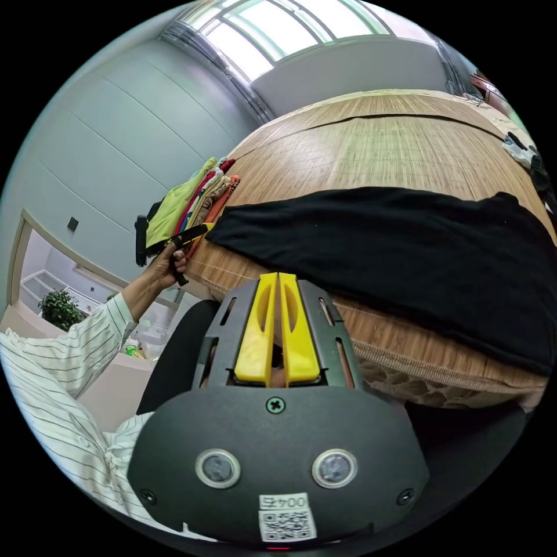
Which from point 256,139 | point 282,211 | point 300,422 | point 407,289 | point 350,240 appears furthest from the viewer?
point 256,139

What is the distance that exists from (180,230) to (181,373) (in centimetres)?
49.7

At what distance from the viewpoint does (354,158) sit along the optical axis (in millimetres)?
345

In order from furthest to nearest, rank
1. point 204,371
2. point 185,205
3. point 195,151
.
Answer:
point 195,151
point 185,205
point 204,371

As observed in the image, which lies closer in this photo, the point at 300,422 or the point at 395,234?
the point at 300,422

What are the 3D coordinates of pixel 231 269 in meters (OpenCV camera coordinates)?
(-0.122, -0.033, 0.397)

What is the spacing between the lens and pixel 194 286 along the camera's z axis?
20.66 inches

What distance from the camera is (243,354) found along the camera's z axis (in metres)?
0.07

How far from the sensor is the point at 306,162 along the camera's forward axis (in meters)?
0.46

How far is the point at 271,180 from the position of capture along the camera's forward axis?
0.52 metres

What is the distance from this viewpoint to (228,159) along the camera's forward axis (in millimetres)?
1147

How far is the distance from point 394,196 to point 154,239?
77.8 cm

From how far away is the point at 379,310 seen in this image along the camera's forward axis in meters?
0.19

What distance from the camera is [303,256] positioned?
0.28m

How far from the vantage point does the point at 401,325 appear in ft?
0.55

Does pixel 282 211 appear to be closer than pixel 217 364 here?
No

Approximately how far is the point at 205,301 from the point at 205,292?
0.05 meters

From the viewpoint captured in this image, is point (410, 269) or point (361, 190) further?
point (361, 190)

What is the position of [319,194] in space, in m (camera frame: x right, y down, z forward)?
(0.086, -0.187, 0.311)

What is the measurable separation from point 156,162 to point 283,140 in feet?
5.60

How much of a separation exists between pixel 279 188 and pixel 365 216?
0.33 meters

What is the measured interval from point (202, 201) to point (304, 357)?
0.72 m

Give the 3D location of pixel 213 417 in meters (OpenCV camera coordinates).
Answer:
(-0.022, 0.044, 0.040)
